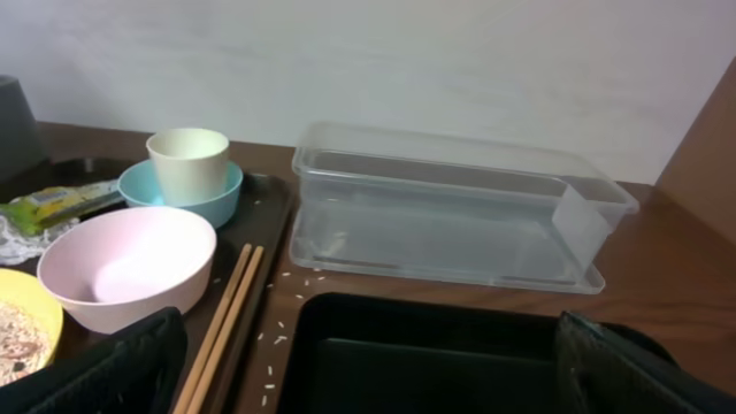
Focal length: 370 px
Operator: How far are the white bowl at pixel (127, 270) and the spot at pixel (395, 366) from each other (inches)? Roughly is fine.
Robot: 9 in.
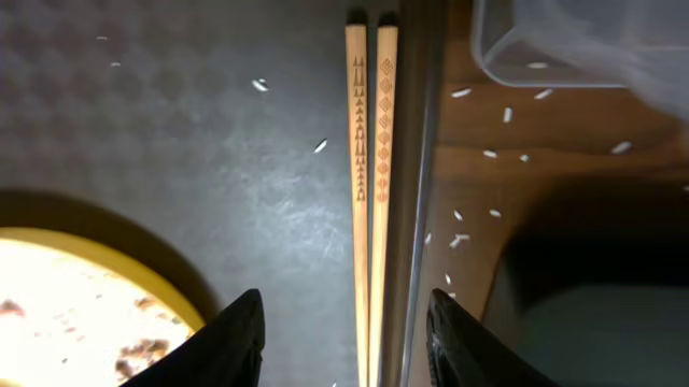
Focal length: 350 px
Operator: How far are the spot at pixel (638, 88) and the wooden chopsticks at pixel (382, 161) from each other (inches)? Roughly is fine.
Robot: 4 in.
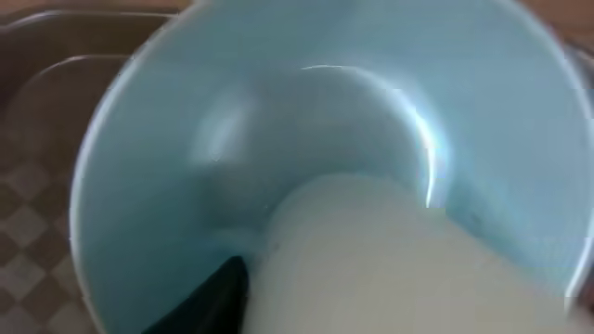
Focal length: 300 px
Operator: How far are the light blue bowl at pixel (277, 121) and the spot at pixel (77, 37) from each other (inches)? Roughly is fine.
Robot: 4 in.
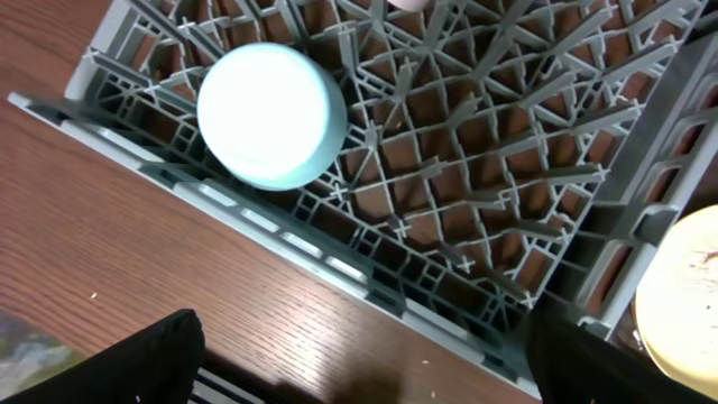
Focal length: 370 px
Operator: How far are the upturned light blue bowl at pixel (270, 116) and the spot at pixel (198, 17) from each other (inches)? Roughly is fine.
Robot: 7 in.
